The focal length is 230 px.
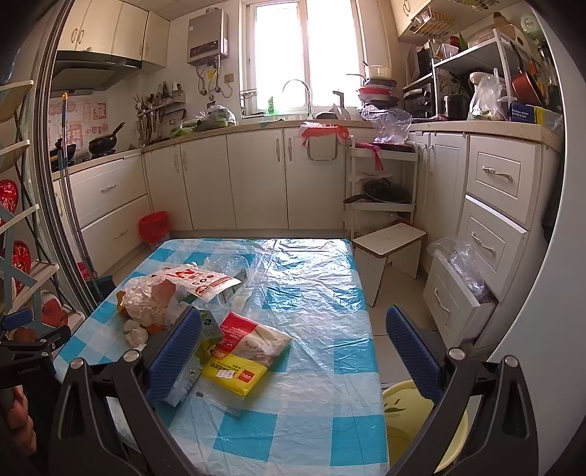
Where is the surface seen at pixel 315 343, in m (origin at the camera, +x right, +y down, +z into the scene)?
(0.029, 0.127, 0.273)

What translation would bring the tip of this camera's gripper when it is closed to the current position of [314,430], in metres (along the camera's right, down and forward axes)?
(0.020, 0.143, 0.035)

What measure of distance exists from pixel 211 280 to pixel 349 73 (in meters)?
1.959

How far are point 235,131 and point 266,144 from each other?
0.728 feet

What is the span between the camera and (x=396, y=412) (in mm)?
394

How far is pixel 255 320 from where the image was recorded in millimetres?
319

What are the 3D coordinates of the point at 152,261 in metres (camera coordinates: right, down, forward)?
(-0.346, 0.039, 0.477)

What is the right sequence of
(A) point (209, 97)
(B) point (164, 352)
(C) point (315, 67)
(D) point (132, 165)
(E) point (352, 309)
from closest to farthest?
(B) point (164, 352) < (E) point (352, 309) < (D) point (132, 165) < (C) point (315, 67) < (A) point (209, 97)

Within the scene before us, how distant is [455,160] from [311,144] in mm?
744

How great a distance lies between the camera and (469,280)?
524 mm

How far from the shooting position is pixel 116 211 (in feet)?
3.834

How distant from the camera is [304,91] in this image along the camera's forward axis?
1.559 metres

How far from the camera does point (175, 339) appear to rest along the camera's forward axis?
0.263ft

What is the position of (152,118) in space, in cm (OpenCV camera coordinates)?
(-130.1, -118.1, 154.4)

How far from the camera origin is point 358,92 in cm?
129.5

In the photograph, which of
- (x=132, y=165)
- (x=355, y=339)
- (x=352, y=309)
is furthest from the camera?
(x=132, y=165)

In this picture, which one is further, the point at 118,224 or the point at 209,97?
the point at 209,97

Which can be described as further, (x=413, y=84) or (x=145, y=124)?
(x=145, y=124)

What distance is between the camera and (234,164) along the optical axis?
1.351 m

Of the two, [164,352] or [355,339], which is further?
[355,339]

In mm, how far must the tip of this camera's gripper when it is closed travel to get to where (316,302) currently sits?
229

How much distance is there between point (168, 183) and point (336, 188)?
1.197m

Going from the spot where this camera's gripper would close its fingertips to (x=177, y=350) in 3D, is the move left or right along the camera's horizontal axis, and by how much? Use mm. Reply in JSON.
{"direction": "left", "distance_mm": 51}

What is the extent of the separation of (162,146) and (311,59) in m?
1.410

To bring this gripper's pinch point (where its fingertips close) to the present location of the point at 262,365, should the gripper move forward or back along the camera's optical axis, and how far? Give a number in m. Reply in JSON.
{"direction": "forward", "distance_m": 0.097}

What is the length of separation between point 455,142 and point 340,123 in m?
0.703

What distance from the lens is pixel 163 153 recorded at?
1.350 metres
